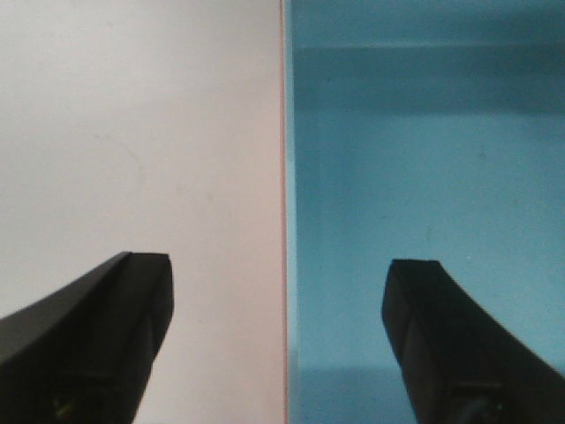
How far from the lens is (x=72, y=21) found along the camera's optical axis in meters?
0.307

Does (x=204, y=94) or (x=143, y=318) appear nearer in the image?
(x=143, y=318)

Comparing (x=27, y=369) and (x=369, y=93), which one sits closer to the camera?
(x=27, y=369)

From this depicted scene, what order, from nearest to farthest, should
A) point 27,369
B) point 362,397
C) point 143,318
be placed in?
point 27,369
point 143,318
point 362,397

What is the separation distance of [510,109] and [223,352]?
0.784 ft

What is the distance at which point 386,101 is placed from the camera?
0.288 m

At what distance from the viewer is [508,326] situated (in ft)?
0.871

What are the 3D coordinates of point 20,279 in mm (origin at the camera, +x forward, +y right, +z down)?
(275, -157, 55)

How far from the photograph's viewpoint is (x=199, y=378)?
0.862 feet

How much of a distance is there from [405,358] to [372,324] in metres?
0.173

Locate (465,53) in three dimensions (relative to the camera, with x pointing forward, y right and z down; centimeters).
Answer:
(29.1, 12.8, -9.2)

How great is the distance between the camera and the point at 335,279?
0.269 metres

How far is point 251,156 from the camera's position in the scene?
0.297 meters

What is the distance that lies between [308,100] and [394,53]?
0.066 meters

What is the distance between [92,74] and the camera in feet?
0.991

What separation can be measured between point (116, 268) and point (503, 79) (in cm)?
28.0

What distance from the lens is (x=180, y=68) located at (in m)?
0.308

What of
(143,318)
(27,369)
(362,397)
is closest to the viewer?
(27,369)

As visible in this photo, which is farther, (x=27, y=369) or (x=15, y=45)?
(x=15, y=45)

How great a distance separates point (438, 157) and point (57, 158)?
0.818ft

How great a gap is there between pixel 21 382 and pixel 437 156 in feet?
0.873

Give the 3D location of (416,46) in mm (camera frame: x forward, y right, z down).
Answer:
(292, 96, -97)

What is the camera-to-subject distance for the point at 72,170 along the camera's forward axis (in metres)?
0.290
